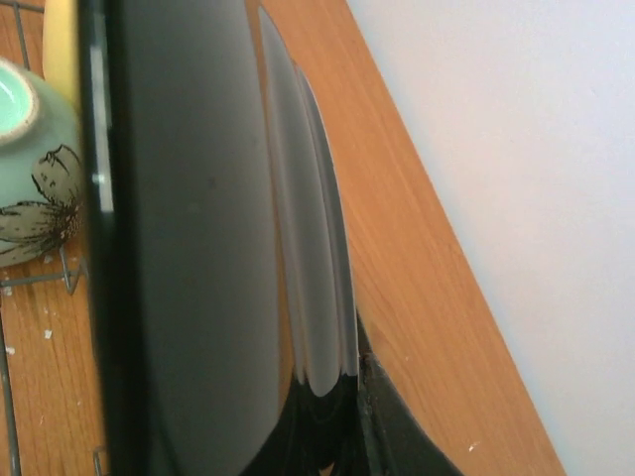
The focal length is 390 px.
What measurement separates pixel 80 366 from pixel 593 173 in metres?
0.457

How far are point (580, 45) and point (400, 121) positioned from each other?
20.9 centimetres

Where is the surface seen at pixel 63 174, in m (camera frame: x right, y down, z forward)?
(-0.131, -0.032, 0.199)

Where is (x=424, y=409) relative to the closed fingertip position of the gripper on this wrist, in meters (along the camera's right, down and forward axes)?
(0.096, 0.125, 0.257)

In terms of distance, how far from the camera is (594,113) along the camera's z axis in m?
0.368

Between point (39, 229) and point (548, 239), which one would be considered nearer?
point (39, 229)

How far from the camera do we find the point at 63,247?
0.236 metres

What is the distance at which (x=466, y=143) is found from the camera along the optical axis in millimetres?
469

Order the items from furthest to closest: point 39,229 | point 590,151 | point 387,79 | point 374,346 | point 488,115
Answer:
point 387,79 → point 488,115 → point 590,151 → point 374,346 → point 39,229

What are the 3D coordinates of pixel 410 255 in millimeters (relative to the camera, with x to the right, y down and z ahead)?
(102, 21, 425)

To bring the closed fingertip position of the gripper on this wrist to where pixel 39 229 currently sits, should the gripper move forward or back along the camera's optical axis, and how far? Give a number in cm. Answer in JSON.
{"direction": "forward", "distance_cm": 10.4}

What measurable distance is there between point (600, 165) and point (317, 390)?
41.8cm

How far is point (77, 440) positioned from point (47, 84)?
19.0 centimetres

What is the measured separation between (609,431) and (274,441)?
50.0 cm

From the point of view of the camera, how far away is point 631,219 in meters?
0.361

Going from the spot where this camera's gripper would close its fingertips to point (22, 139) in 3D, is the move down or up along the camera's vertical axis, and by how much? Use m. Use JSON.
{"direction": "up", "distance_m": 0.077}

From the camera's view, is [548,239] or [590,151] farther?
[548,239]

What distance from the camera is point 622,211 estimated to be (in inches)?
14.36

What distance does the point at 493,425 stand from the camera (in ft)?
1.301

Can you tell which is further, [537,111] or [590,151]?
[537,111]

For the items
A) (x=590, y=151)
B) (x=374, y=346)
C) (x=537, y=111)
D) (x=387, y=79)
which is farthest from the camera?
(x=387, y=79)

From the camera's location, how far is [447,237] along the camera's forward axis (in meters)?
0.479

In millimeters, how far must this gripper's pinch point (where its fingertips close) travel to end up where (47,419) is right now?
193

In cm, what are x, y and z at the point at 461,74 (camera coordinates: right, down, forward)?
(17.3, -19.2, 46.0)

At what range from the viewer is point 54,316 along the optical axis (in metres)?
0.224

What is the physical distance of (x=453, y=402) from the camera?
0.378 m

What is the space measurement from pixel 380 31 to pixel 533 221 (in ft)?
1.074
